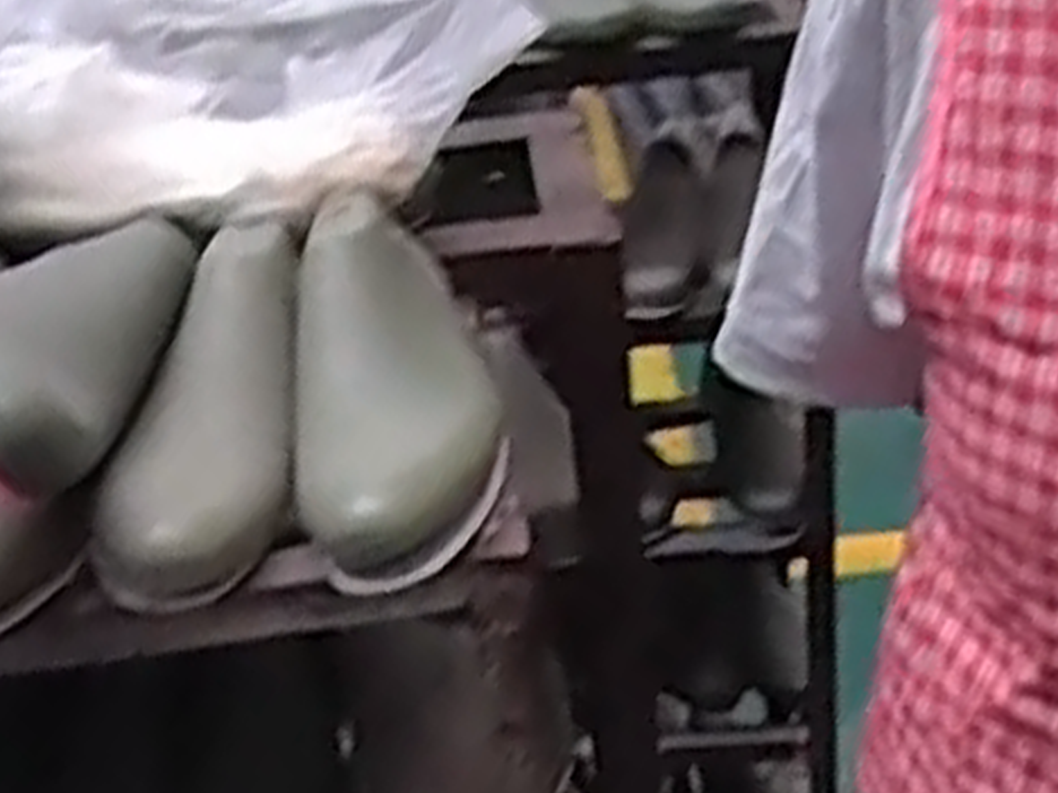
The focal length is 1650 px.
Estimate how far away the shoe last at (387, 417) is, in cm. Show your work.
Edge pixels: (367, 194), (367, 595)
Physical size ≈ 18.6 cm
Size in pixels = 595 - 194 = 401 px
Depth = focal length × physical size / size in pixels = 1650 × 18.6 / 401 = 76.5 cm
